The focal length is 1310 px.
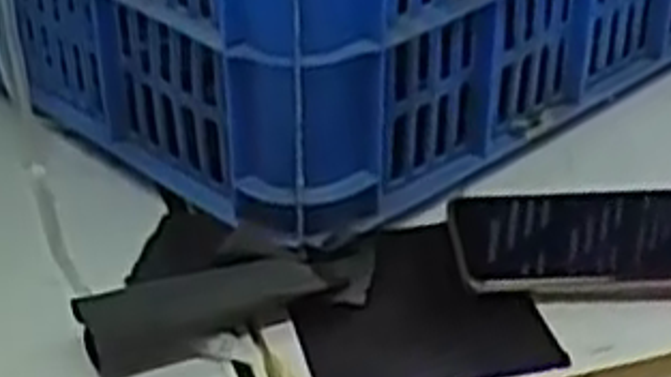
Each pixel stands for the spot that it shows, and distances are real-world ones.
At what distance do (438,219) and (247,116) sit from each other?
4.88 inches

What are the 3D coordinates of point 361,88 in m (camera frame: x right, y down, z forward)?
(0.011, -0.043, 0.573)

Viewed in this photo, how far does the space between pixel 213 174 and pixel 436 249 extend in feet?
0.370

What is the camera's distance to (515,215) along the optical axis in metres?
0.728

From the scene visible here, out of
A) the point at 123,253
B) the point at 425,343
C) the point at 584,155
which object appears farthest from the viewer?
the point at 584,155

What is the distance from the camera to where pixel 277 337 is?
564 mm

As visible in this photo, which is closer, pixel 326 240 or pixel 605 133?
pixel 326 240

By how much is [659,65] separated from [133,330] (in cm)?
36.3

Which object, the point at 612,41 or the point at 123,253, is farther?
the point at 612,41

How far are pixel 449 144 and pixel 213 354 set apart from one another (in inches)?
6.64

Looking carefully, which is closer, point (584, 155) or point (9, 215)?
point (9, 215)

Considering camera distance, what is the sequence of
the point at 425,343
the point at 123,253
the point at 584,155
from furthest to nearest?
the point at 584,155 > the point at 123,253 > the point at 425,343

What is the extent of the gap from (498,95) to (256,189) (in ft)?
0.477

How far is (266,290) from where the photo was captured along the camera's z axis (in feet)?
1.862

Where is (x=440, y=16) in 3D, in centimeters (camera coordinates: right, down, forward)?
(4.8, -7.8, 59.7)

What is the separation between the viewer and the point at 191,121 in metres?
0.608

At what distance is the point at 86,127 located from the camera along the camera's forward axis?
0.687m

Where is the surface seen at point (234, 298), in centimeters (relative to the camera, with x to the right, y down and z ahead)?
(-4.4, 4.8, 56.4)

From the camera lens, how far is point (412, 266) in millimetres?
608

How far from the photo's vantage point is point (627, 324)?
0.576 m

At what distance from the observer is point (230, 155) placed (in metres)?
0.596

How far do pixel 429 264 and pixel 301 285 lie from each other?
72mm

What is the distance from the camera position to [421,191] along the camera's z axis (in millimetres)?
644
